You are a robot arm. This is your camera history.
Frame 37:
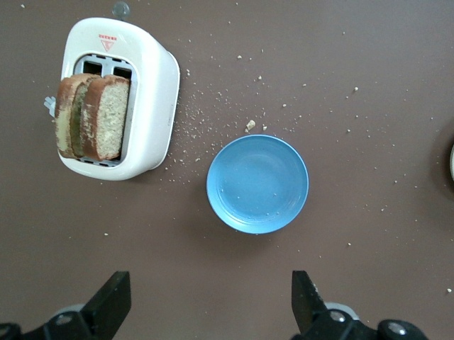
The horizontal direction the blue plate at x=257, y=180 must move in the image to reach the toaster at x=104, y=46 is left.
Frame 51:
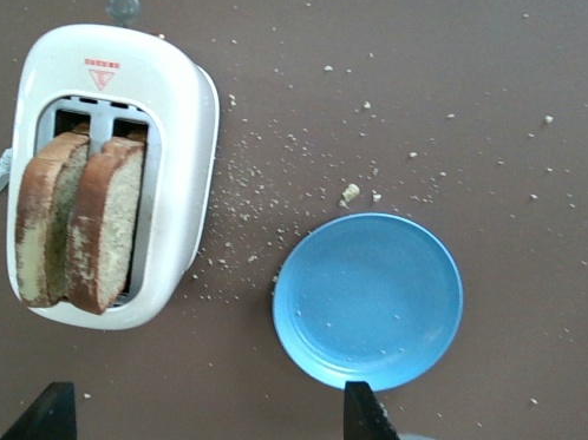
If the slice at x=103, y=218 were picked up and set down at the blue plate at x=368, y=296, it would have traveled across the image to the right.
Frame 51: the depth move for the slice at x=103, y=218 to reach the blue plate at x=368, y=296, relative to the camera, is farther
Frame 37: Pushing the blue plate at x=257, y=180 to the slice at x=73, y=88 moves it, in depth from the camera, closer
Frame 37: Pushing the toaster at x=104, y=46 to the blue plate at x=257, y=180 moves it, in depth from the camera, farther
